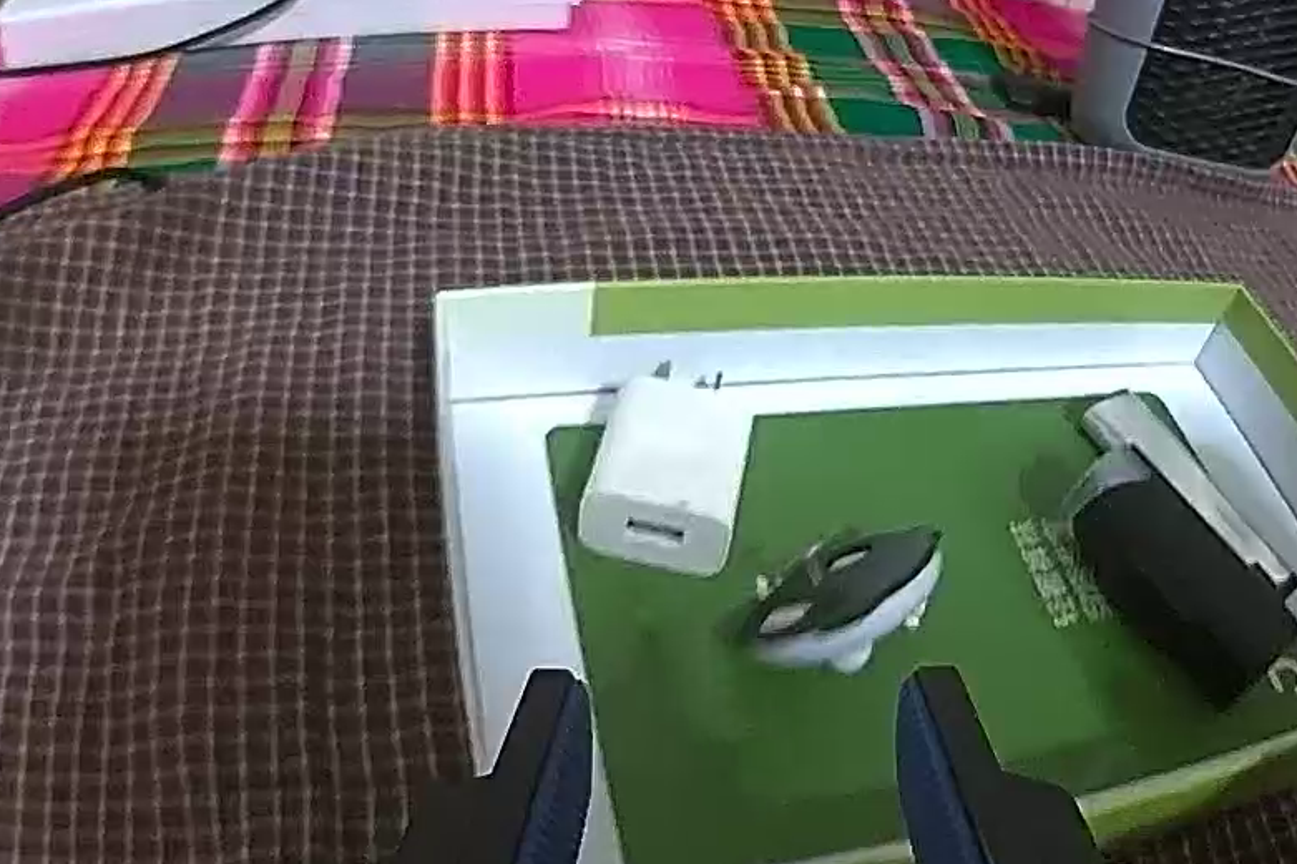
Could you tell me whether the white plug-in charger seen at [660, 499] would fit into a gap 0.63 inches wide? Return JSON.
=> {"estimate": false}
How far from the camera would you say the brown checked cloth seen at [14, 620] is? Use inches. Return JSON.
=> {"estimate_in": 7.1}
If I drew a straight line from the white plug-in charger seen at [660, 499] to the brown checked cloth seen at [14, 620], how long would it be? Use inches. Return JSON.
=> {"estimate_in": 5.8}
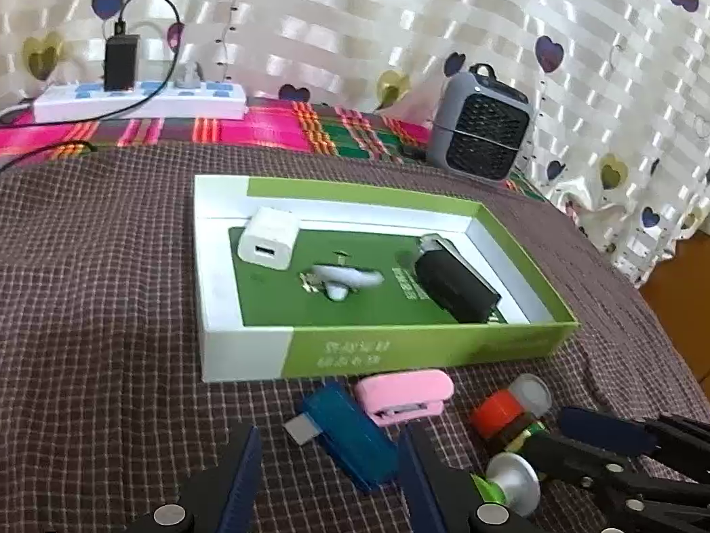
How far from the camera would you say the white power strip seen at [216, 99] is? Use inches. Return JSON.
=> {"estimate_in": 16.3}
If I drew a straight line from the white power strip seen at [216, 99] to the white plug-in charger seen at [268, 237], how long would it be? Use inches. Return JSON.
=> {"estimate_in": 10.8}
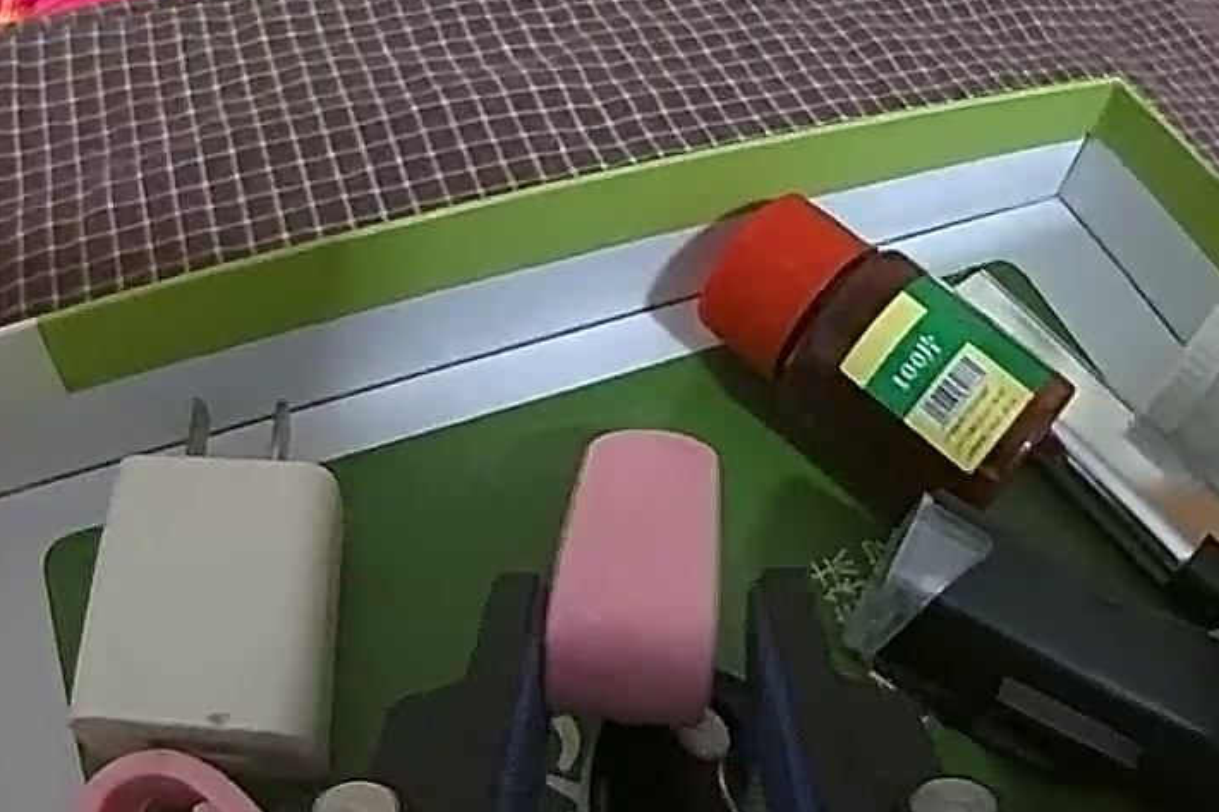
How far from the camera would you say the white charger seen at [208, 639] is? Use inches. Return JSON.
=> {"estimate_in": 4.7}
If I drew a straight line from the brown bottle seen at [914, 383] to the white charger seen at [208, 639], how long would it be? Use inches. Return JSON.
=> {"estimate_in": 4.0}
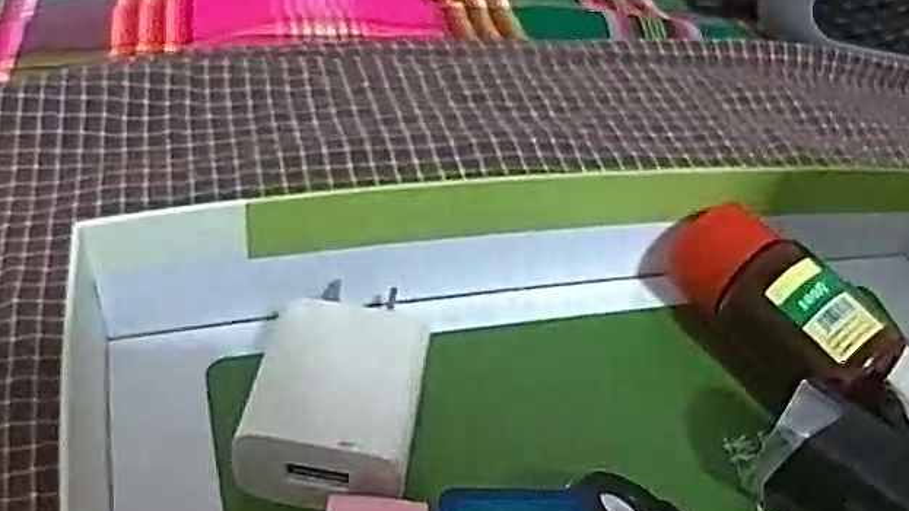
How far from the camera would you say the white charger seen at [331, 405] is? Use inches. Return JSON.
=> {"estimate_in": 6.6}
